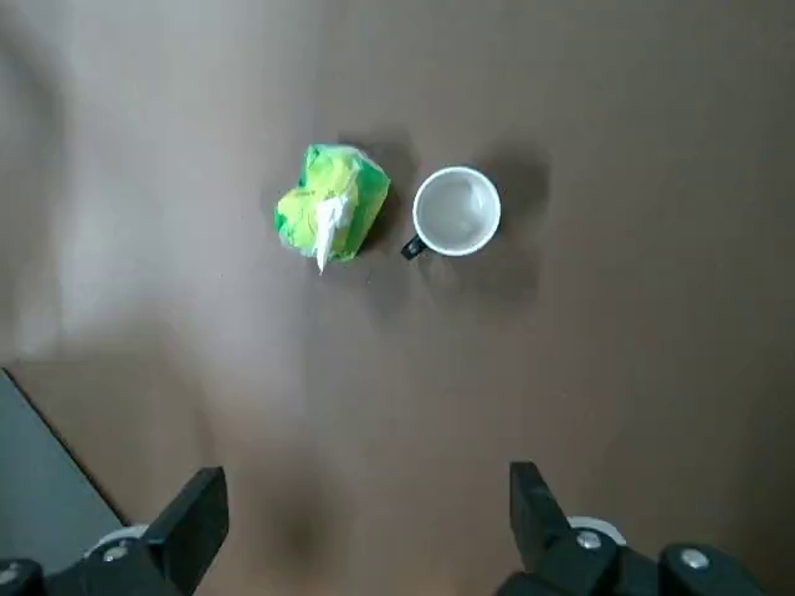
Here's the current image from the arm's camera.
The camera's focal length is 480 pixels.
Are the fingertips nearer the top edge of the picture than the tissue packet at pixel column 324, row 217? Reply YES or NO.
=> NO
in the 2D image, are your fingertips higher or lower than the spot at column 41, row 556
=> higher
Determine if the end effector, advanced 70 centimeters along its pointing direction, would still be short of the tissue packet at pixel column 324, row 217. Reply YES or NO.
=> NO
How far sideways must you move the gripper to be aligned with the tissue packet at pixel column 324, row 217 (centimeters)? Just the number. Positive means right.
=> -7
